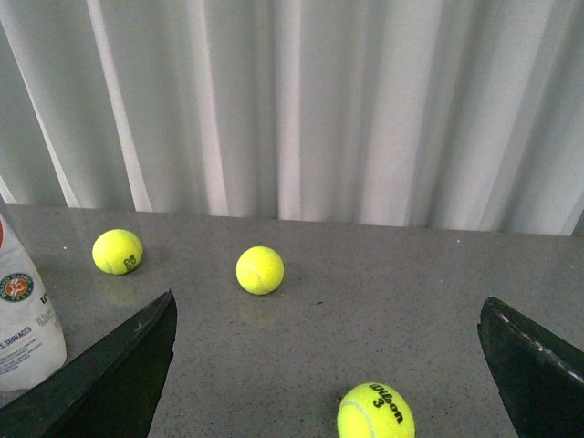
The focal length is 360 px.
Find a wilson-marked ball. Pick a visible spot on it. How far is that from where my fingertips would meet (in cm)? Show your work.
Where the fingertips would meet: pixel (320, 305), depth ~ 10.0 cm
Wilson-marked ball: pixel (374, 413), depth ~ 30.1 cm
Ahead = object depth - fingertip depth = 30.1 - 10.0 = 20.1 cm
Right of the fingertips ~ 6.1 cm
Down from the fingertips ~ 13.6 cm
Straight-line distance = sqrt(ahead**2 + right**2 + down**2) = sqrt(20.1**2 + 6.1**2 + 13.6**2) = 25.0 cm
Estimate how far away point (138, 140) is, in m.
0.65
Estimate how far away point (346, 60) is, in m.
0.58
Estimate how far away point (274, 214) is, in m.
0.74
